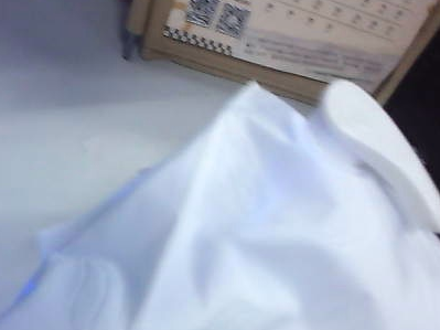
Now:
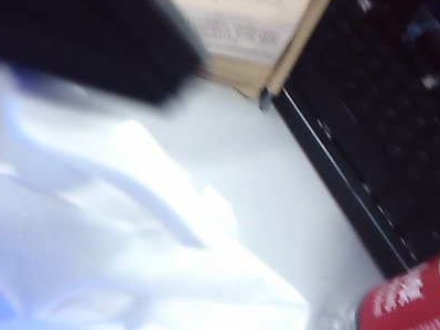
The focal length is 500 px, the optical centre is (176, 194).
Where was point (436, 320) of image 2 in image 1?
out of view
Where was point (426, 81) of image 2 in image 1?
out of view
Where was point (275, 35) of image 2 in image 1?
[379, 66]
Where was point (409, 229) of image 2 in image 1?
out of view
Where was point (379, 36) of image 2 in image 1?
out of view
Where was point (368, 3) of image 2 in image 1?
out of view
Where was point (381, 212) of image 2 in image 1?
out of view
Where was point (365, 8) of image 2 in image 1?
out of view
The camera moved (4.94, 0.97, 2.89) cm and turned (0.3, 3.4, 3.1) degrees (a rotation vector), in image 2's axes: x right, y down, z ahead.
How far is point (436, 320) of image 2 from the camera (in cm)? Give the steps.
In image 1: out of view, so can't triangulate
Depth ≈ 20.4 cm
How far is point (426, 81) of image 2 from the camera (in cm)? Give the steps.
In image 1: out of view, so can't triangulate
Depth ≈ 40.0 cm
